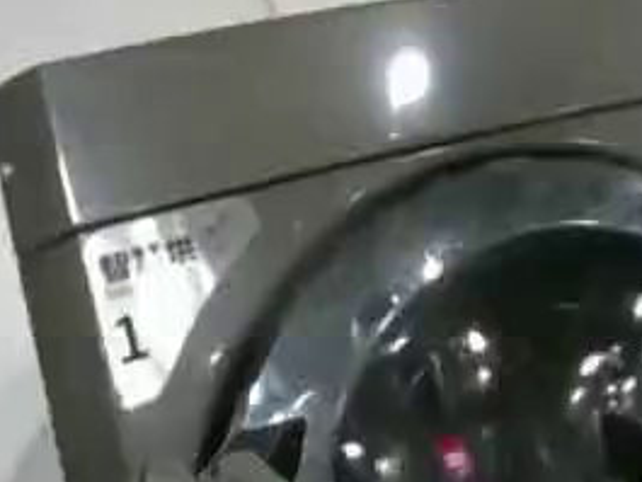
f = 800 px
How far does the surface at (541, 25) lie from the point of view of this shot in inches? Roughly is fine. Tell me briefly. About 27 inches.
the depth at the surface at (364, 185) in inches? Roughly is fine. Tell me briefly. It's roughly 24 inches from the lens.
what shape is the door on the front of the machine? It looks round, though only part of it is in view.
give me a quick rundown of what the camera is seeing A close, blurry, tilted view of a grey appliance that looks like a washer or dryer. A shiny dark glass door with lots of light reflections fills the lower right, and a white label is stuck near the left edge. The background behind the machine is pale.
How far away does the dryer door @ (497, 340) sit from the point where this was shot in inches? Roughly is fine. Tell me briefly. About 23 inches from the camera.
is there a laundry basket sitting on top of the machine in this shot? No, none in view.
